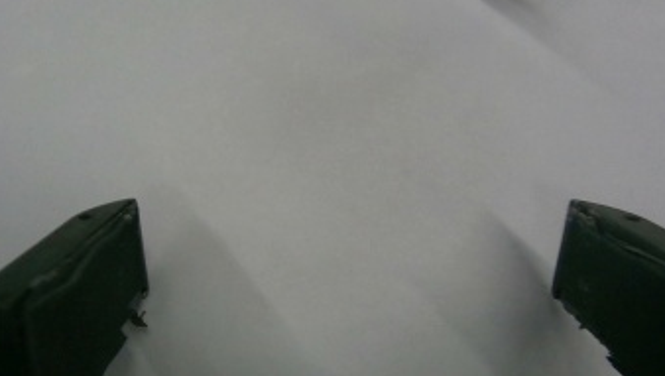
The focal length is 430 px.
[request] Which is farther away in this picture, point (325, 89) or point (144, 233)? Format: JSON
[reply] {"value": "point (325, 89)"}
[request] Which is farther away in this picture, point (423, 321) or point (63, 65)? Format: JSON
[reply] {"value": "point (63, 65)"}
[request] Give the depth of point (382, 258) relative to the camera. Report lengths in inches. Format: JSON
[reply] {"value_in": 4.1}
[request] Give me the range from the camera to point (390, 249). Report lengths in inches. Format: JSON
[reply] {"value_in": 4.1}
